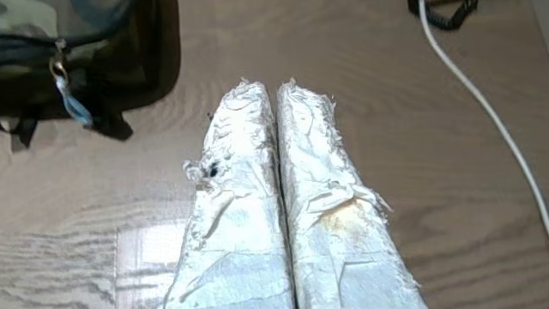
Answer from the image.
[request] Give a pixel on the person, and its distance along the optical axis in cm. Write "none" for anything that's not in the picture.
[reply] none
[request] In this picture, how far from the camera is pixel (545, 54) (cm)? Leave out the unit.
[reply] 79.3
